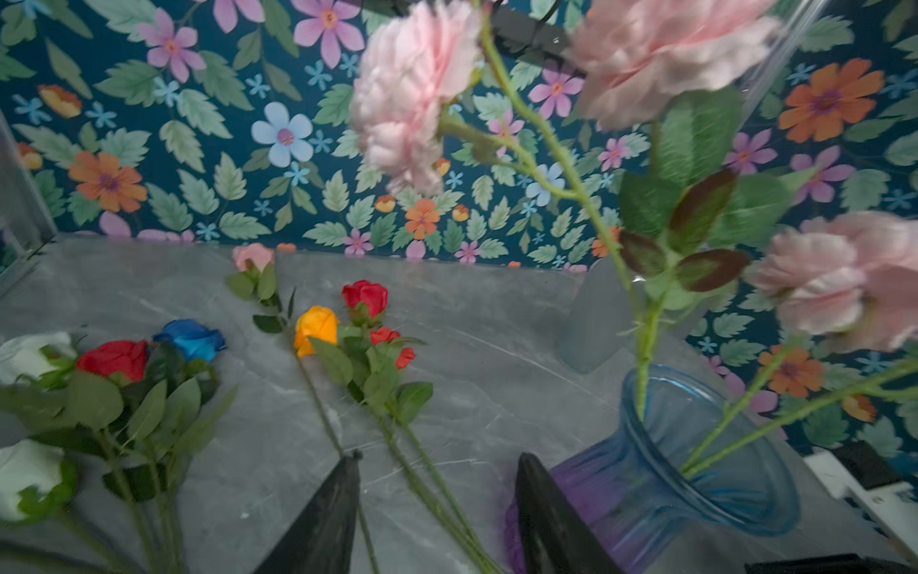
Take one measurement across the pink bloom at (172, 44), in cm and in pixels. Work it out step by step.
Actual size ≈ 6.0 cm
Opposite edges: (159, 67), (184, 27)
Size in the image = √((184 − 159)² + (67 − 27)²) = 47 px
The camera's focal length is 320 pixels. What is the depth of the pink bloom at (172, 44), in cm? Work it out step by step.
Distance = focal length × actual size / size in the image = 320 × 6.0 / 47 = 40.9 cm
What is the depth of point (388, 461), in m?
0.352
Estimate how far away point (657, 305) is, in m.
0.174
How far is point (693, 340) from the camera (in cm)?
73.4
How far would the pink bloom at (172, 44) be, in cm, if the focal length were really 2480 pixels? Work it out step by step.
Distance = focal length × actual size / size in the image = 2480 × 6.0 / 47 = 316.6 cm
